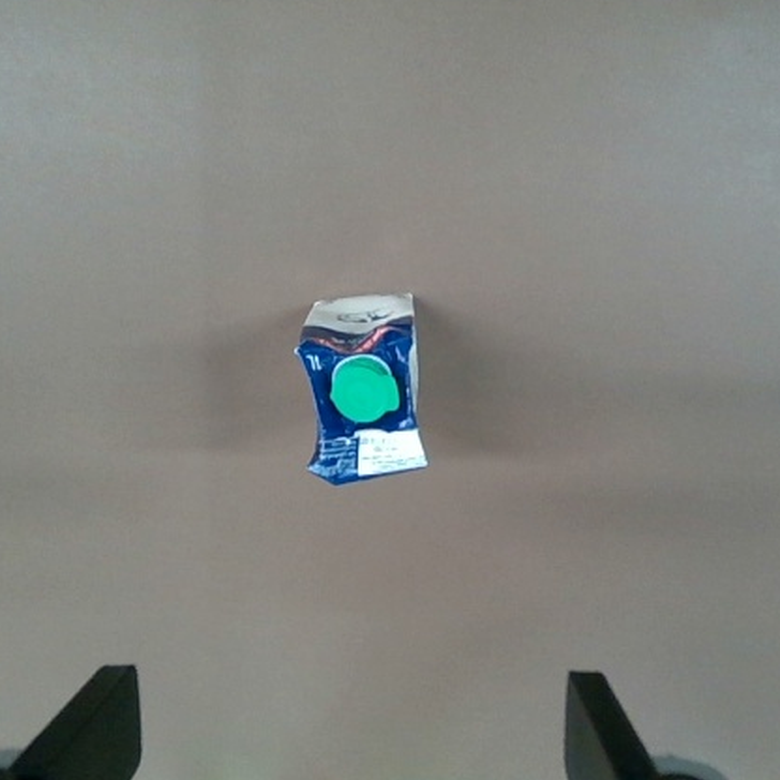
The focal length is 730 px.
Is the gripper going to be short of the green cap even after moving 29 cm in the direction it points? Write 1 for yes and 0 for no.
0
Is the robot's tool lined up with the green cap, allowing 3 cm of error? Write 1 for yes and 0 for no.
0
